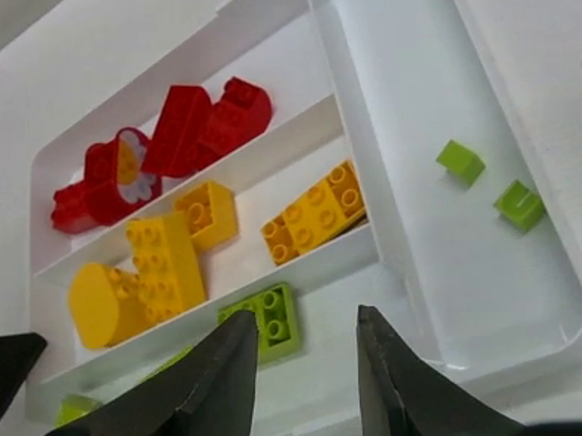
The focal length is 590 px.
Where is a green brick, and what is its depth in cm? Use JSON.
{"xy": [521, 206], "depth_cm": 26.8}
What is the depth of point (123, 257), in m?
0.402
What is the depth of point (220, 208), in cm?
35.2
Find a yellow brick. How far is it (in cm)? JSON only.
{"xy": [206, 203], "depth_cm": 36.1}
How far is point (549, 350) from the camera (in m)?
0.249
